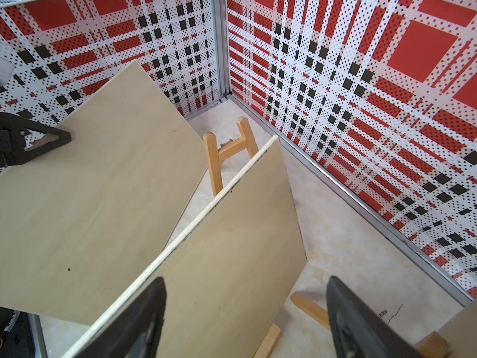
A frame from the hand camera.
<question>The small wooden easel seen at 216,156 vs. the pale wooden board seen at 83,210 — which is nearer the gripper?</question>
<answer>The small wooden easel.</answer>
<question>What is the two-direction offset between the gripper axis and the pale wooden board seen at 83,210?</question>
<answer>29.4 cm left and 12.7 cm down.</answer>
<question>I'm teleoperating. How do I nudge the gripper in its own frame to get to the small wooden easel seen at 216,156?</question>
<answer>5.2 cm left, 4.5 cm down and 28.0 cm forward.</answer>
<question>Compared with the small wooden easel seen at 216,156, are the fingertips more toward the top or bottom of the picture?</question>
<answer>Bottom.</answer>
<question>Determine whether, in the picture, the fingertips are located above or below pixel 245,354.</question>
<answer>Above.</answer>
